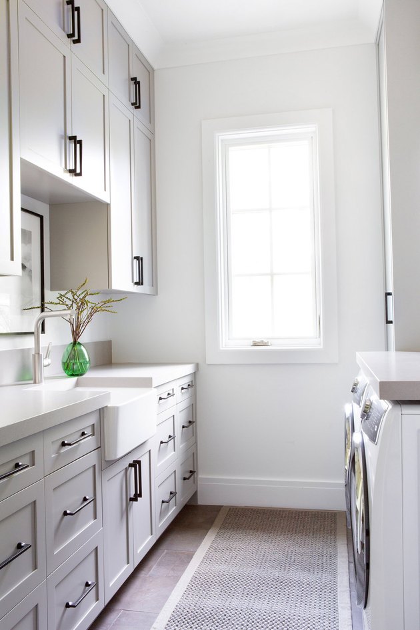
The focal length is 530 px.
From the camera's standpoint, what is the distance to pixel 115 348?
331cm

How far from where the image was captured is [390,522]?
4.18 feet

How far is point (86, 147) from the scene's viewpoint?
2.26 m

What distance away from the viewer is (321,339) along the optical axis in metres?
3.04

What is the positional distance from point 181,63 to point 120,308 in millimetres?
1539

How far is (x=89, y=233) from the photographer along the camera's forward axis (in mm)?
2543

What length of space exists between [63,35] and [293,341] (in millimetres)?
1972

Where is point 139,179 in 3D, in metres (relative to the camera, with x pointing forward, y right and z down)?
(2.96, -0.40, -0.76)

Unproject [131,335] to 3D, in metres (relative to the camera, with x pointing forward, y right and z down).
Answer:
(3.29, -0.49, 0.13)

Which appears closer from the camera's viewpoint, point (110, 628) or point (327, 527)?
point (110, 628)

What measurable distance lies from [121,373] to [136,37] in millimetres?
1815

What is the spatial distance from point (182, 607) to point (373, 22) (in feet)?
9.72

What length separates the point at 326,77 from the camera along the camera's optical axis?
9.88ft

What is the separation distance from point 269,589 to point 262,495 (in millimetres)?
942

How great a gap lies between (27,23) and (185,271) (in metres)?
1.66

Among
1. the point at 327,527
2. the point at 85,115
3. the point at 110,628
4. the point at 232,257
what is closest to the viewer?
the point at 110,628

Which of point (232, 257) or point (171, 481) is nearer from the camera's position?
point (171, 481)

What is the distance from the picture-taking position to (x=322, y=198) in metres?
3.00

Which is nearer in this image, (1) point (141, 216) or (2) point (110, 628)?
(2) point (110, 628)

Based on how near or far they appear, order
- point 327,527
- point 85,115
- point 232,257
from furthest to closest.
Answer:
1. point 232,257
2. point 327,527
3. point 85,115

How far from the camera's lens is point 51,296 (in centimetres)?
260

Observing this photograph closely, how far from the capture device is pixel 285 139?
10.3ft

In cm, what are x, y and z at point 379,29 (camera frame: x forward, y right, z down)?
(278, 90, -151)
